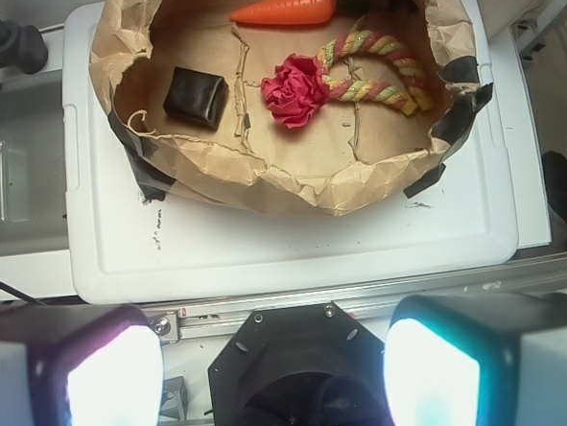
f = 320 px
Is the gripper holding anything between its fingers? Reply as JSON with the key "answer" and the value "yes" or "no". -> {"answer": "no"}
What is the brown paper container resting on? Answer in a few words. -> A white plastic surface.
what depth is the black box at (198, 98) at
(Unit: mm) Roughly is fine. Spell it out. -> Two hundred sixty-three millimetres
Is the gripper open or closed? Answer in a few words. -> It is open.
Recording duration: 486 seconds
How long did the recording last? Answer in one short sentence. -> The recording lasted 486 seconds.
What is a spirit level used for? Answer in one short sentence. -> A spirit level is used to check whether a surface is level or upright.
